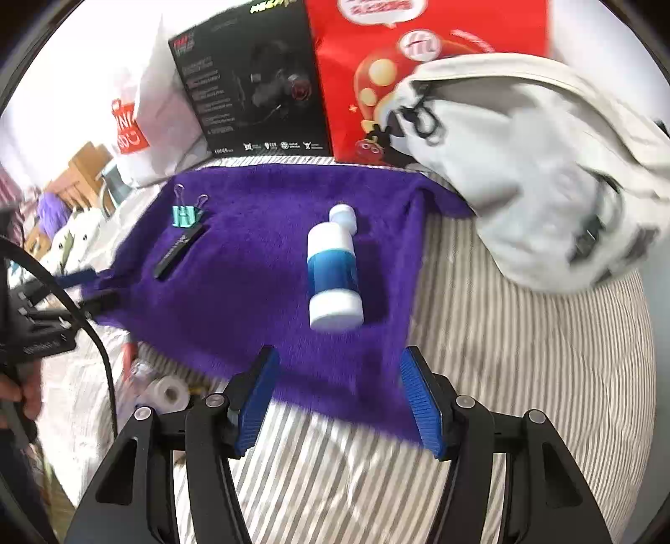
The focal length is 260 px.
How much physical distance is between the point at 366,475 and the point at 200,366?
5.26 inches

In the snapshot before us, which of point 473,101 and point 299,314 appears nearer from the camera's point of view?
point 473,101

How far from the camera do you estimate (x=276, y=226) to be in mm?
248

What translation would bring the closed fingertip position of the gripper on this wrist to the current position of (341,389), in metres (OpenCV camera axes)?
(0.000, 0.033, 0.032)

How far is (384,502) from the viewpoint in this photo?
0.404ft

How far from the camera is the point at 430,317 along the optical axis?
0.619 feet

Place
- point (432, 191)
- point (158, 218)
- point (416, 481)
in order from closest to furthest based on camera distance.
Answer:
point (416, 481) → point (432, 191) → point (158, 218)

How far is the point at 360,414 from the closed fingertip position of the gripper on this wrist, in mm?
38

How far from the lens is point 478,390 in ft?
0.507

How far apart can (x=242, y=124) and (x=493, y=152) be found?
0.318 metres

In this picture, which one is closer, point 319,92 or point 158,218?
point 319,92

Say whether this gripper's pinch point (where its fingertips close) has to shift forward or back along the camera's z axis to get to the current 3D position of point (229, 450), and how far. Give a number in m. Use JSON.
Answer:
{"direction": "back", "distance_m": 0.070}

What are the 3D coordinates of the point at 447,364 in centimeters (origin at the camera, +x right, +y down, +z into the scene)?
(7.7, 5.7, 16.8)

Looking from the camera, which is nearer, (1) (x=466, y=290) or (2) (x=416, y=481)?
(2) (x=416, y=481)

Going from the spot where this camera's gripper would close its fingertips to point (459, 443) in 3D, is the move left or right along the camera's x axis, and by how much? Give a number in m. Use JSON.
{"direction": "right", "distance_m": 0.034}

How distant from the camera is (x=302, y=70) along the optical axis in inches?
8.26

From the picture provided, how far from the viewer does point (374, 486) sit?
0.430 ft

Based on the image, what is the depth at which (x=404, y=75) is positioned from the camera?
0.173 m

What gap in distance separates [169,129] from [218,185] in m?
0.157

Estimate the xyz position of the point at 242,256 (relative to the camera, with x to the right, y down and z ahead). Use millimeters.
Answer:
(-94, -27, 234)

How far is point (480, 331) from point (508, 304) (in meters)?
0.039

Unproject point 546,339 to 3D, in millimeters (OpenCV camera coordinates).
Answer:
(173, 46, 162)

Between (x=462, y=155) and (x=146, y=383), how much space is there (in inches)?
11.72

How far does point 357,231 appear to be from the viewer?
0.760 feet

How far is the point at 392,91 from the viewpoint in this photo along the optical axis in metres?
0.191

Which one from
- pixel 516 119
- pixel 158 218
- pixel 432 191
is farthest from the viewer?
pixel 158 218
